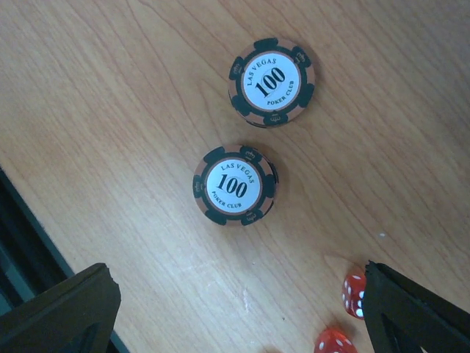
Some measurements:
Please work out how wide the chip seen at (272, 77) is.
4.1 centimeters
